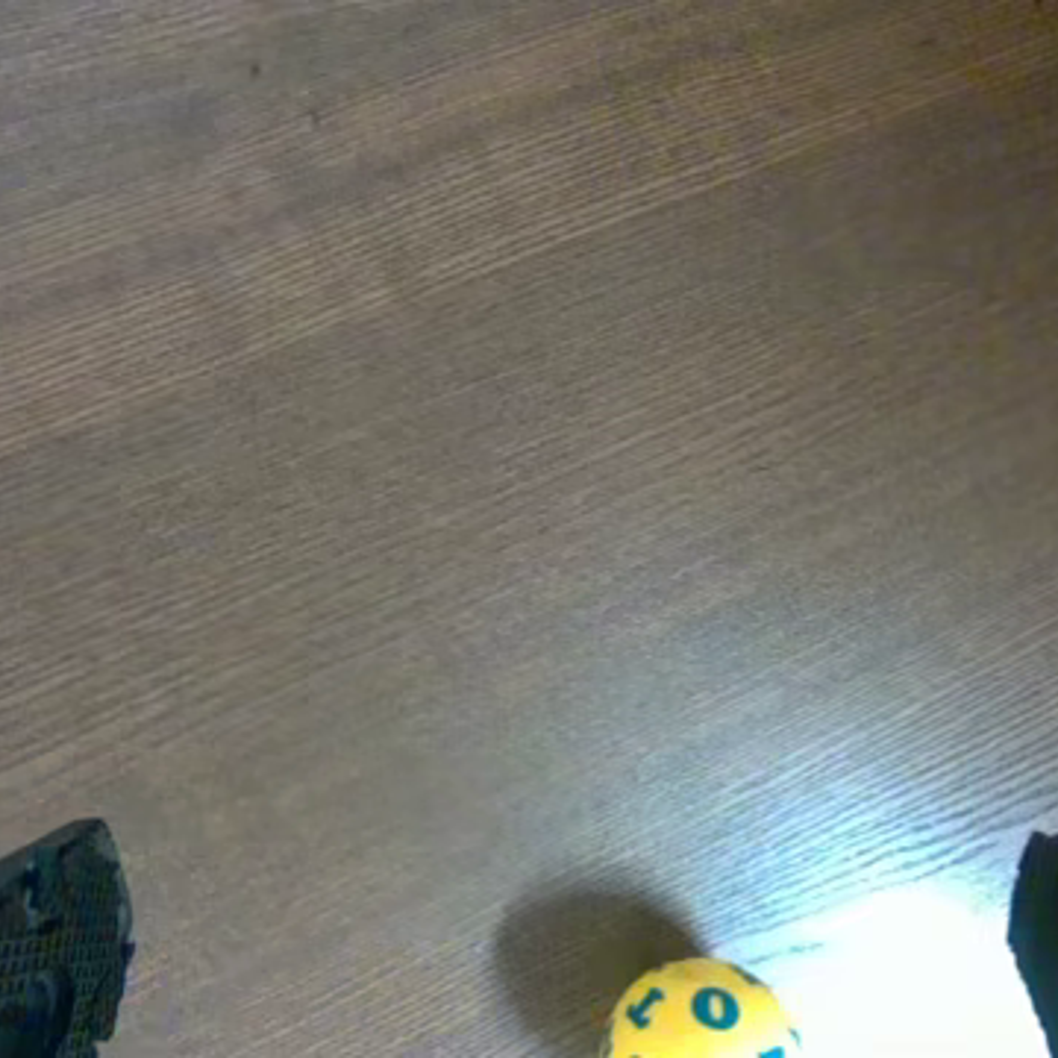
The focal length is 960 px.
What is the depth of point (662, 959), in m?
0.34
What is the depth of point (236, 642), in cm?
31.0
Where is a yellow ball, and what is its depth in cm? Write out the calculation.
Pixel: (697, 1012)
Endpoints: (618, 1008), (780, 1008)
Span in the image = 780 - 618 = 162 px
Real span ≈ 4.9 cm
Distance = focal length * real span / span in the image = 960 * 4.9 / 162 = 29.0 cm
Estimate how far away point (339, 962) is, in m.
0.31
